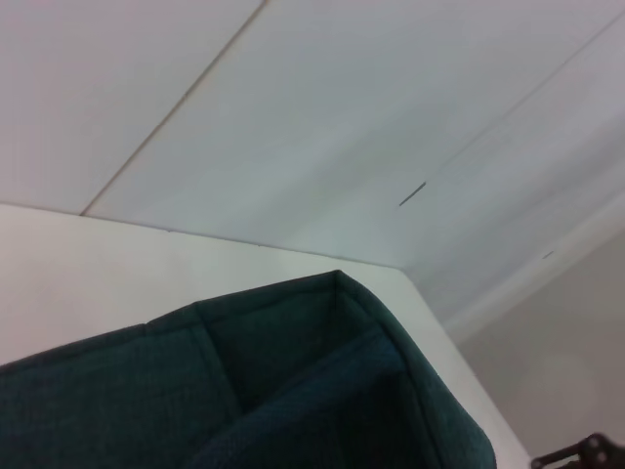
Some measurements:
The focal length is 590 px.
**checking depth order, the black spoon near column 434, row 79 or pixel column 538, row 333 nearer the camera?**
No black spoon visible.

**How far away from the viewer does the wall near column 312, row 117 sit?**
About 48.0 centimetres.

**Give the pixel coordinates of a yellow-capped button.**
Not found.

